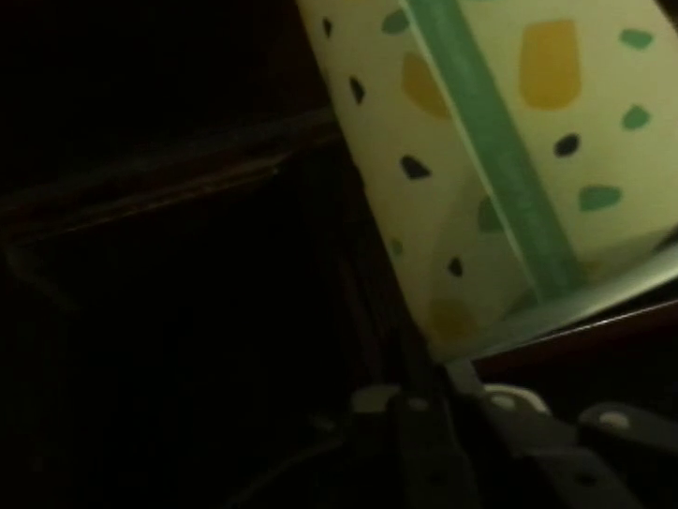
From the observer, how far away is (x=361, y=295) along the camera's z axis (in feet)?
1.108

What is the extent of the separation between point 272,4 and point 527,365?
0.700 ft

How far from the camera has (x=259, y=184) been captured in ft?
1.212

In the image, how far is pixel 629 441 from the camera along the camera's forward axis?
11.2 cm

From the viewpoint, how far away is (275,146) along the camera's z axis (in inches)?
13.68

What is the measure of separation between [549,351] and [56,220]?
0.849ft

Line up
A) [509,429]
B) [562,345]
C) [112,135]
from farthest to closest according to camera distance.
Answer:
1. [562,345]
2. [112,135]
3. [509,429]

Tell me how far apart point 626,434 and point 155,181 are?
0.921 feet

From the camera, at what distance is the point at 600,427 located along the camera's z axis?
115 mm

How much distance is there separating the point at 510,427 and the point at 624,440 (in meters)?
0.017

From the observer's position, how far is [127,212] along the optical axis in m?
0.358

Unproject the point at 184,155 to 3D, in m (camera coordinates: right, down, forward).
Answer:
(-0.075, -0.048, 0.331)

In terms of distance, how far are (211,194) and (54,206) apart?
0.260ft

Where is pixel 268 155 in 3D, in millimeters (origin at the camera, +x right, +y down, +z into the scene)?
(-36, -51, 353)

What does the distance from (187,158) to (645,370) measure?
25.1cm

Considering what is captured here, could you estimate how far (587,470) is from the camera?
96 mm

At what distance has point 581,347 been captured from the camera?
0.345 meters

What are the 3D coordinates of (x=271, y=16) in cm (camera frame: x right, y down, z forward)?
(-2.6, -8.9, 26.2)

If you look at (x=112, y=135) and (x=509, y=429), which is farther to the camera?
(x=112, y=135)

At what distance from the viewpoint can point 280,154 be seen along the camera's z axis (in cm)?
35.6

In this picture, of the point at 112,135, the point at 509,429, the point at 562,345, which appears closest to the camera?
the point at 509,429
